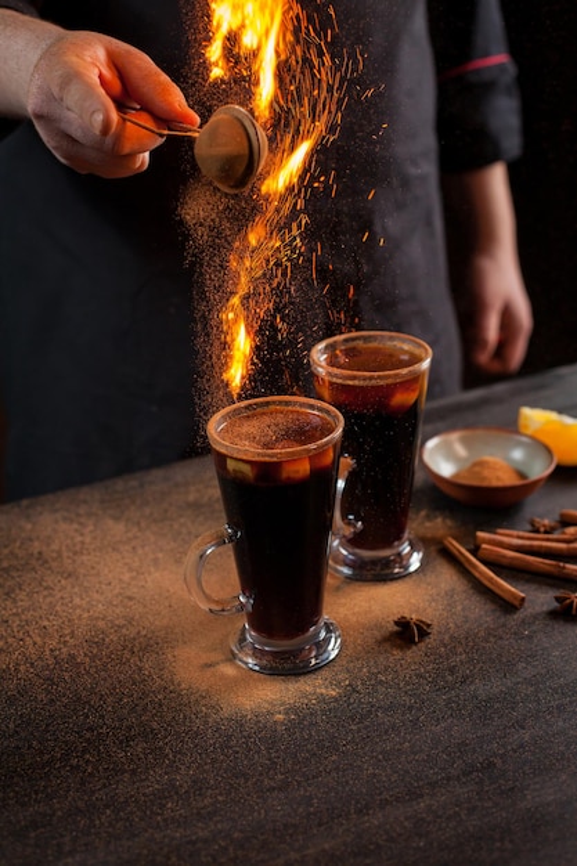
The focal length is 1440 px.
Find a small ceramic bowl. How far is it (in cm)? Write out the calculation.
Pixel: (487, 446)
Edge pixels: (422, 459), (554, 468)
Size in pixels = sqrt((554 - 422)^2 + (468 - 459)^2) = 132 px
True size: about 9.2 cm
Distance from the camera = focal length * true size / size in pixels = 1440 * 9.2 / 132 = 100.4 cm
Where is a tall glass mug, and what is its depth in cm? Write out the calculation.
Pixel: (276, 527)
Edge pixels: (273, 397), (276, 671)
Size in pixels = sqrt((276 - 273)^2 + (671 - 397)^2) = 274 px
True size: about 15.5 cm
Distance from the camera = focal length * true size / size in pixels = 1440 * 15.5 / 274 = 81.5 cm
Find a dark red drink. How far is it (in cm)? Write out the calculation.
Pixel: (375, 444)
Edge pixels: (375, 331), (378, 577)
Size in pixels = sqrt((378 - 375)^2 + (577 - 331)^2) = 246 px
True size: about 15.3 cm
Distance from the camera = focal length * true size / size in pixels = 1440 * 15.3 / 246 = 89.6 cm
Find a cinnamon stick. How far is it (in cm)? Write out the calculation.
Pixel: (484, 573)
Edge pixels: (443, 540), (522, 606)
Size in pixels = sqrt((522 - 443)^2 + (606 - 540)^2) = 103 px
True size: about 6.3 cm
Distance from the camera = focal length * true size / size in pixels = 1440 * 6.3 / 103 = 88.1 cm
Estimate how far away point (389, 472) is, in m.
0.896
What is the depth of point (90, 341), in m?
1.181
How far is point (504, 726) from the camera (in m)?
0.763
